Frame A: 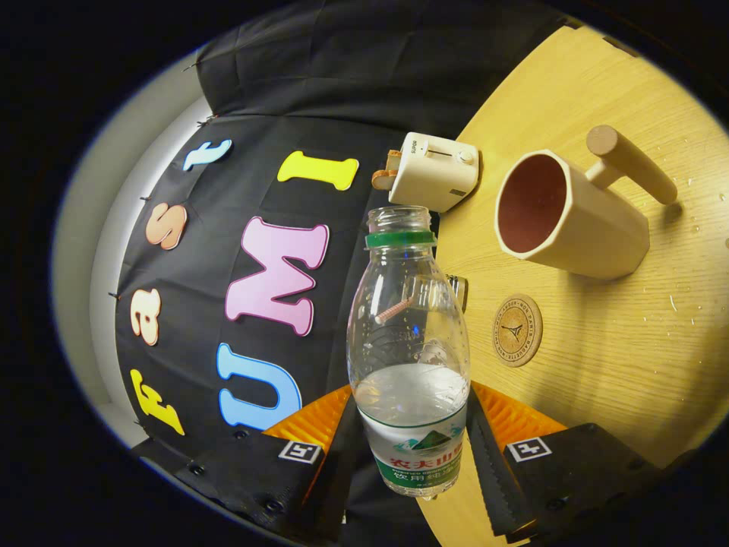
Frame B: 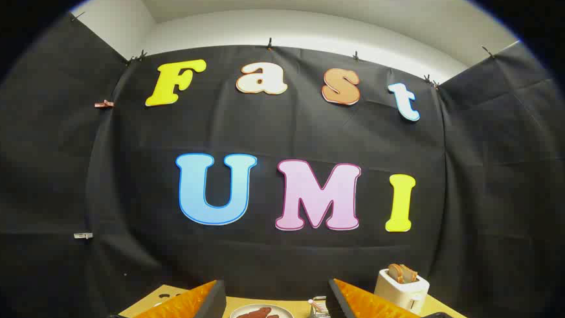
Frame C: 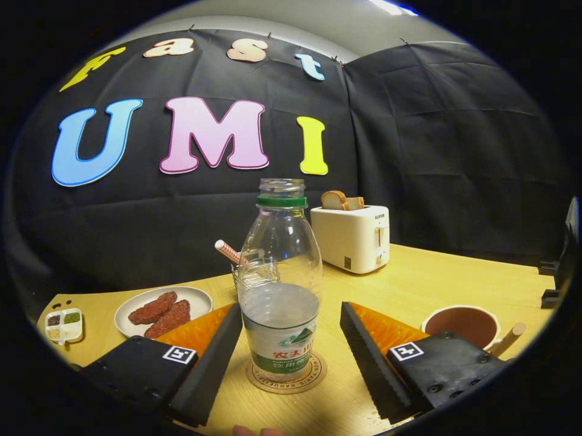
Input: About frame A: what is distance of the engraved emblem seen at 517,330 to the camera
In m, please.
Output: 0.244
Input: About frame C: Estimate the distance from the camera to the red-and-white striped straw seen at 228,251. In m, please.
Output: 0.258
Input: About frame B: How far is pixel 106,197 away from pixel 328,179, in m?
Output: 0.975
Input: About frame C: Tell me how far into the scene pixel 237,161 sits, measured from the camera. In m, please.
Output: 0.563
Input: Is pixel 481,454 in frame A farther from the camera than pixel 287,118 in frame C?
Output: No
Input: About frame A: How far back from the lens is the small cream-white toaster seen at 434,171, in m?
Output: 0.397
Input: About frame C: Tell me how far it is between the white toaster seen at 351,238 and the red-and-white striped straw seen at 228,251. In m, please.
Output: 0.262
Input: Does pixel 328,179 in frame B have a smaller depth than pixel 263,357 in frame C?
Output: No
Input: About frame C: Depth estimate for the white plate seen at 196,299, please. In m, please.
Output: 0.337
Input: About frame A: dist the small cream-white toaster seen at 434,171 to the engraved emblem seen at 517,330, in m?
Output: 0.332
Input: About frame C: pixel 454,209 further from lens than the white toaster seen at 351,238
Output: Yes
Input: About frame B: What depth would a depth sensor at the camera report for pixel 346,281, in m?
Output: 0.693
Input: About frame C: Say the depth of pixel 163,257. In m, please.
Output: 0.436
